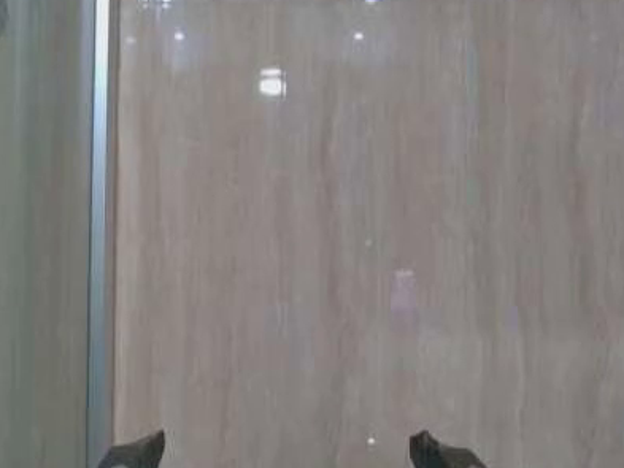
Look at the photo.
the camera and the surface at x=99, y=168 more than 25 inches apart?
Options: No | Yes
Yes
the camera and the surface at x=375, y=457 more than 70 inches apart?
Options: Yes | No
No
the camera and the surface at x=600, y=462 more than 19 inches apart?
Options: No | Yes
Yes
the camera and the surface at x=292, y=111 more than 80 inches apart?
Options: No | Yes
No
